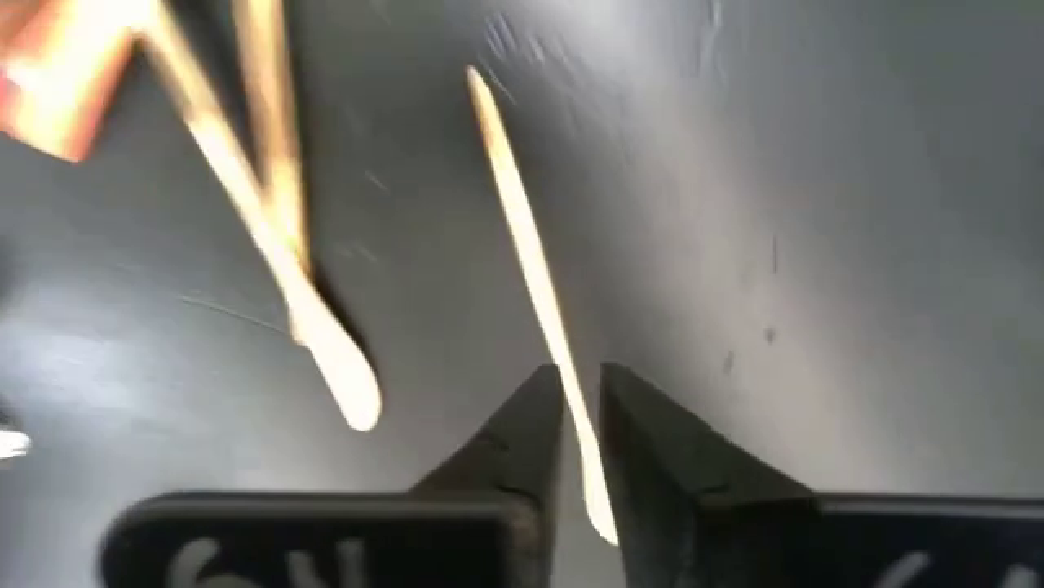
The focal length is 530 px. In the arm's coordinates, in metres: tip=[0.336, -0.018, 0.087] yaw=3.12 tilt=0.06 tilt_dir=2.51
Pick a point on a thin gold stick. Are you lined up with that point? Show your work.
Thin gold stick: at (514, 231)
Where the gripper would land: (543, 252)
Offset right in the picture ≈ -0.010 m
Offset up in the picture ≈ 0.008 m
Picture right, in the arm's axes = (cos(yaw), sin(yaw)) = (cos(3.12), sin(3.12)) = (-1.000, 0.022)
Picture up, in the arm's axes = (-sin(yaw), cos(yaw)) = (-0.022, -1.000)
Move = offset right × picture right + offset up × picture up = -0.010 × (-1.000, 0.022) + 0.008 × (-0.022, -1.000) = (0.010, -0.008) m
Target = tip + move = (0.336, -0.018) + (0.010, -0.008) = (0.346, -0.026) m
Distance to move = √(0.010² + (-0.008)²) = 0.013 m
Lined up (within 0.02 m)? 0.013 < 0.02, so yes
